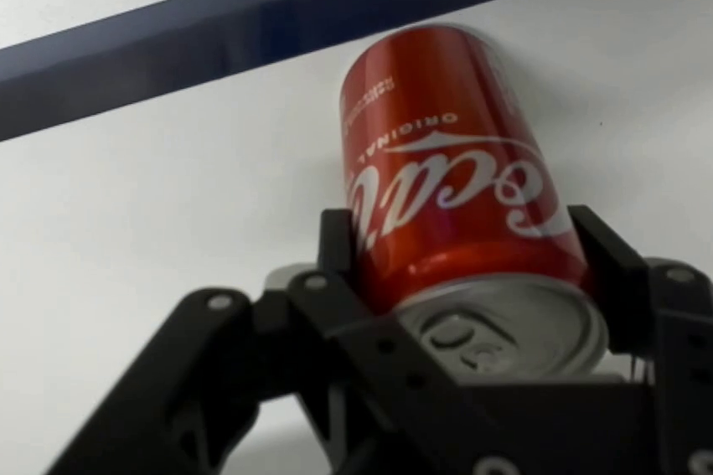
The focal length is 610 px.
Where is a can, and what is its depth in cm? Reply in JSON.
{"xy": [470, 255], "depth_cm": 12.4}
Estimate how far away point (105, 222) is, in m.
0.220
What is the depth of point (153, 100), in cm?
19.3
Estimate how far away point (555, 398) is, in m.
0.093
